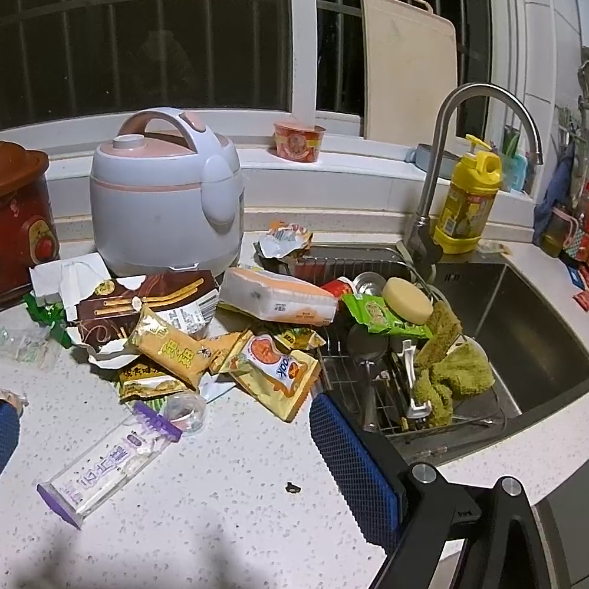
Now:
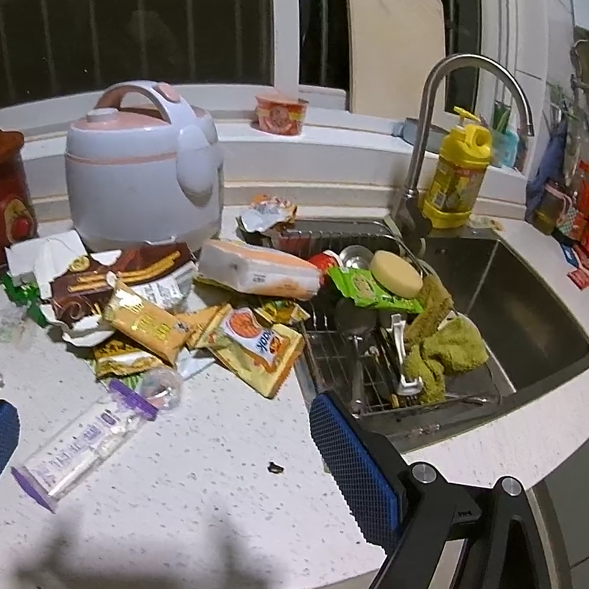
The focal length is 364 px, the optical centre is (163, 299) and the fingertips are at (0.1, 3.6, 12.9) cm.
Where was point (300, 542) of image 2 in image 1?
[315, 558]
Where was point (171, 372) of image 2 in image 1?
[195, 396]
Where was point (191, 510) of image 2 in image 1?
[213, 528]
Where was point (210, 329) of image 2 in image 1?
[232, 355]
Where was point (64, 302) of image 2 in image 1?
[90, 325]
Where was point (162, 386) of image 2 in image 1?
[186, 409]
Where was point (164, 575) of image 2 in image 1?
out of view
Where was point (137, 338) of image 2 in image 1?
[162, 362]
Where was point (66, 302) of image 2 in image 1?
[92, 325]
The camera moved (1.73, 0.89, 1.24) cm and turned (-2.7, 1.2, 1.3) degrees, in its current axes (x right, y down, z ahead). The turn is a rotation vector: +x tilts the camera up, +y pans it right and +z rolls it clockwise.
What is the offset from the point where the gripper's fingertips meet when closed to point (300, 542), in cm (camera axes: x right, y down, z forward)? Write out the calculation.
Same point in image 1: (315, 558)
Lens distortion: too large to triangulate
Depth ~ 21.4 cm
Right of the camera ~ 10.2 cm
Down from the camera ~ 18.2 cm
Offset = (right, down, depth) - fingertips = (10.2, 18.2, 21.4) - (0.1, 3.6, 12.9) = (10.1, 14.6, 8.5) cm
Would the fingertips close on that exact spot? no
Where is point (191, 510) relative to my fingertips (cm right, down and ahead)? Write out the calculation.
Same point in image 1: (213, 528)
Lens distortion: too large to triangulate
Depth ~ 24.5 cm
Right of the camera ~ 2.1 cm
Down from the camera ~ 16.3 cm
Offset = (right, down, depth) - fingertips = (2.1, 16.3, 24.5) - (0.1, 3.6, 12.9) = (2.0, 12.7, 11.6) cm
Would the fingertips close on that exact spot? no
